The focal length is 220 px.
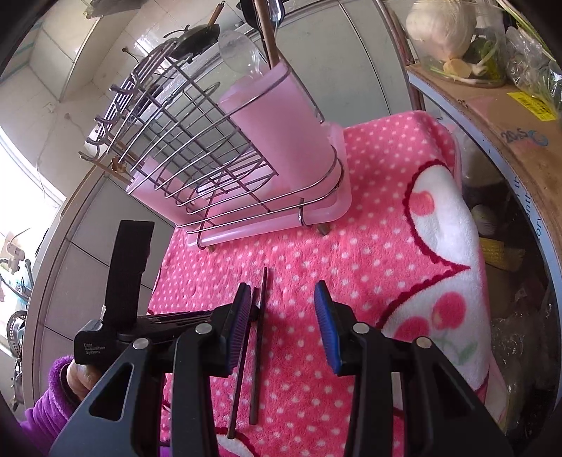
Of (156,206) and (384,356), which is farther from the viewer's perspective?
(156,206)

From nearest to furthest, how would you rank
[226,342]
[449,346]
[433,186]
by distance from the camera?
[226,342] < [449,346] < [433,186]

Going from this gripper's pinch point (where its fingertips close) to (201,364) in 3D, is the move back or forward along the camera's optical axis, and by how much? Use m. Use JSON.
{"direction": "back", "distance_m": 0.070}

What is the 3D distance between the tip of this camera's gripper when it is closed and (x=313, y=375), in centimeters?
10.1

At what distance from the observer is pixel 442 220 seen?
0.535 ft

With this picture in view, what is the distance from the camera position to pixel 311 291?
8.16 inches

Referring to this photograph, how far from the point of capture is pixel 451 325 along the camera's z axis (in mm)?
117

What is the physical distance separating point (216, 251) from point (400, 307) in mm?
267

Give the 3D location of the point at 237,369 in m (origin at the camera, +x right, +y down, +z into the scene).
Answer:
(-0.048, 0.148, 0.196)

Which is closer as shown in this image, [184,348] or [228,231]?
[184,348]

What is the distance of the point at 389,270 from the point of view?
6.88 inches

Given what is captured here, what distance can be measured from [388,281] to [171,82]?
1101mm

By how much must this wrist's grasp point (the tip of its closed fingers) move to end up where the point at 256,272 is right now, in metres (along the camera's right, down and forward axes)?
(-0.032, 0.013, 0.133)

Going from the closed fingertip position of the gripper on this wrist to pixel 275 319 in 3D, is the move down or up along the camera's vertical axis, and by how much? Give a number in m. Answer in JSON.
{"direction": "down", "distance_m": 0.054}

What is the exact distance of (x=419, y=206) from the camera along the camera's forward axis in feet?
0.610

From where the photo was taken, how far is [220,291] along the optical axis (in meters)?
0.279

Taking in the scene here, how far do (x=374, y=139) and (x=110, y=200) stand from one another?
3.361ft

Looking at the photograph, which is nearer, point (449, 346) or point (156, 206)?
point (449, 346)

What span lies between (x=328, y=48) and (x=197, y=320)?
3.132 feet

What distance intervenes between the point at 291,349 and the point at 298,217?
13.3 centimetres

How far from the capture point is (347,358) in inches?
2.65

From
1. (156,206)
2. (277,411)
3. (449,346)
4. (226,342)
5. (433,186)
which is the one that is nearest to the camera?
(226,342)

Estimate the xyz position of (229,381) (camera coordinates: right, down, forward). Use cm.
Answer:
(-5.9, 16.7, 19.6)

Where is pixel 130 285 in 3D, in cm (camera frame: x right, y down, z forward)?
(-10.8, 3.8, 12.3)

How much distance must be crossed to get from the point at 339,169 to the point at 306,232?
8.5 centimetres

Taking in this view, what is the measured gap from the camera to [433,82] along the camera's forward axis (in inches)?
9.03

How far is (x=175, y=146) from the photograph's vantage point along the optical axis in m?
1.046
